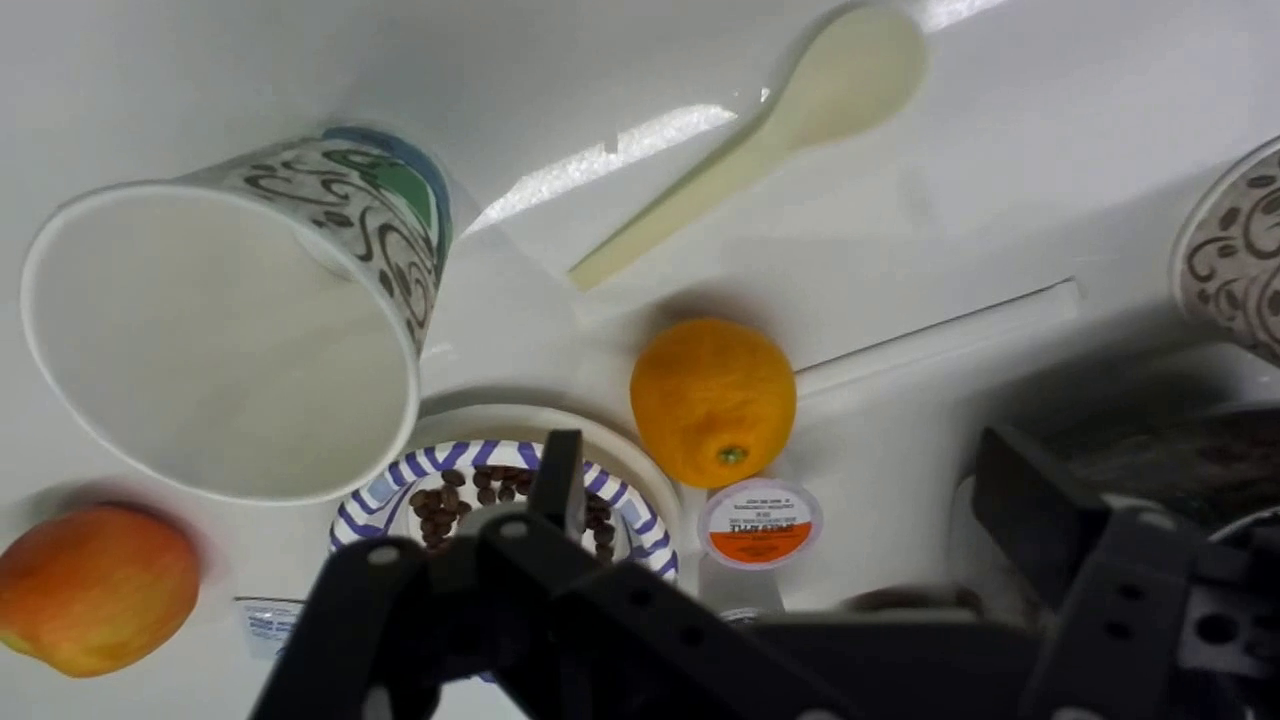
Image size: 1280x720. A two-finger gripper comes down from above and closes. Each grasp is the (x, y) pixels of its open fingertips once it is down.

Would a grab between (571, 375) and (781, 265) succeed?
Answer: No

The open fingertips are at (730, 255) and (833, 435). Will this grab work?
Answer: No

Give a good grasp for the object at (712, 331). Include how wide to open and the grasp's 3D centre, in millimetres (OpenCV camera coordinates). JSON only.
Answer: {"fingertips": [[606, 406], [822, 375]], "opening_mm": 82, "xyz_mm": [26, 10, 276]}

